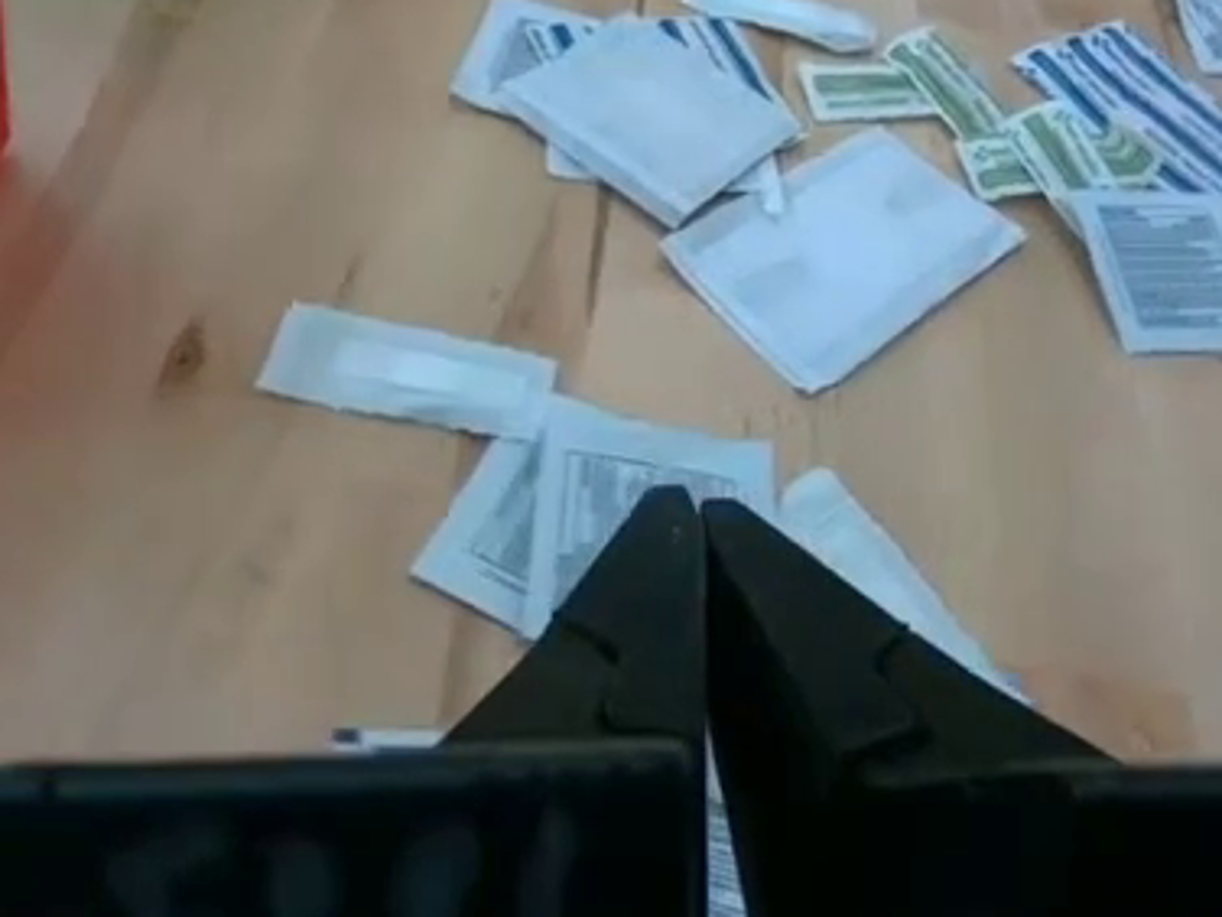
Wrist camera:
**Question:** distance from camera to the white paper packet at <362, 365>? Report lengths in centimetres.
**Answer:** 22.7 cm.

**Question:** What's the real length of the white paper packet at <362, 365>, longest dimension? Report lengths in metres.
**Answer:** 0.059 m.

